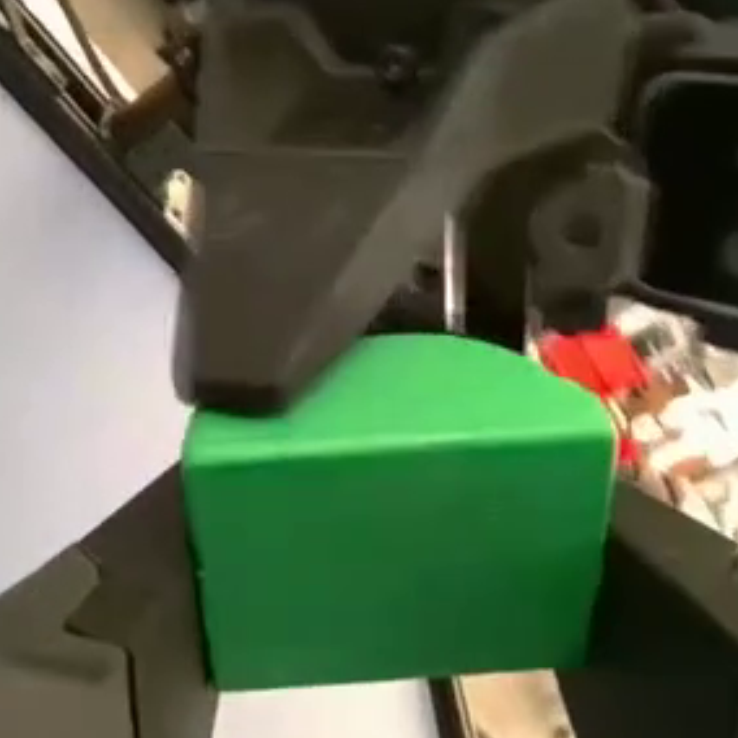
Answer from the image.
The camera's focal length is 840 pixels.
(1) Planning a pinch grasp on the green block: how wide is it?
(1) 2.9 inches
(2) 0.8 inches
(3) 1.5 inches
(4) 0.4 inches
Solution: 3
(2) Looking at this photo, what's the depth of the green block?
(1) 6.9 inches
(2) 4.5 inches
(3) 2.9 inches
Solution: 3
